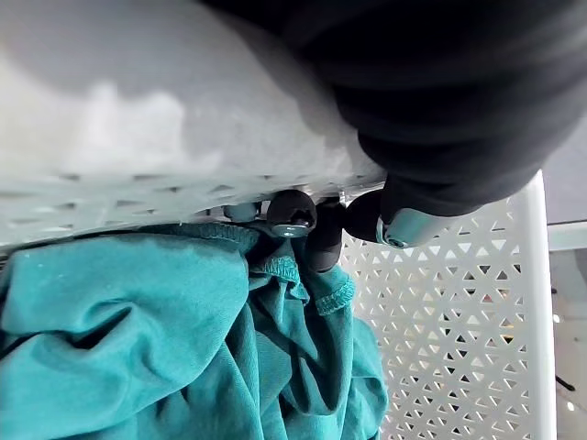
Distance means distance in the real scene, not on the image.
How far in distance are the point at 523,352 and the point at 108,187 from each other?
220 mm

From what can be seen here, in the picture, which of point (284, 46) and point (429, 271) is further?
point (429, 271)

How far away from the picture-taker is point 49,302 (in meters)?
0.08

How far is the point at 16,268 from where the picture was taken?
2.87 inches

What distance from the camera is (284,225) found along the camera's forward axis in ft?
0.30

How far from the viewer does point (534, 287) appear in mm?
157

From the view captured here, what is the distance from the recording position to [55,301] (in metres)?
0.08

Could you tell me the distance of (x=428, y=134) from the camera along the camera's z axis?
5.2 cm

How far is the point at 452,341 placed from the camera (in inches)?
7.54

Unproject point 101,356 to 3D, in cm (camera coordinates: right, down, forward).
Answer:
(-5.6, 3.6, 7.7)

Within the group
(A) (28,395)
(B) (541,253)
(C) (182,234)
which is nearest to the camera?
(A) (28,395)

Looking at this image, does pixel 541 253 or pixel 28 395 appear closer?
pixel 28 395

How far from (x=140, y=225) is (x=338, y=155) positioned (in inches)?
2.69

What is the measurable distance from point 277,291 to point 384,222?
5.4 cm

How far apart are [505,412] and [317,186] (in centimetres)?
19.9

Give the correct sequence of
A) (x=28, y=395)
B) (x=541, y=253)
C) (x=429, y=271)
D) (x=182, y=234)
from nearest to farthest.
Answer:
(x=28, y=395), (x=182, y=234), (x=541, y=253), (x=429, y=271)

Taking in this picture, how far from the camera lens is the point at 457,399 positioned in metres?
0.19

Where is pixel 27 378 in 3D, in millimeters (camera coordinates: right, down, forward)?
(-69, 38, 69)

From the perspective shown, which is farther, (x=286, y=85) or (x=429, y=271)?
(x=429, y=271)

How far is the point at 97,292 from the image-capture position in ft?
0.26

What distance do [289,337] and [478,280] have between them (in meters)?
0.13

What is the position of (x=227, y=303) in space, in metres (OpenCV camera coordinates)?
(-0.026, 0.027, 0.099)
